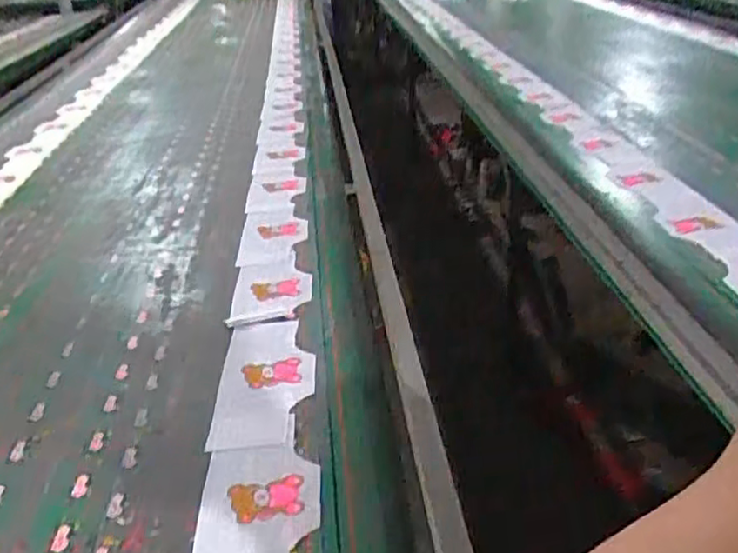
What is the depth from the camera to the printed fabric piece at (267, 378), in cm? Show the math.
Edges: (282, 321), (254, 447)
True size across the view ≈ 18.8 cm
Apparent size = √((282 - 254)² + (447 - 321)²) = 129 px
Focal length ≈ 670 px
Distance = focal length · true size / apparent size = 670 · 18.8 / 129 = 97.6 cm
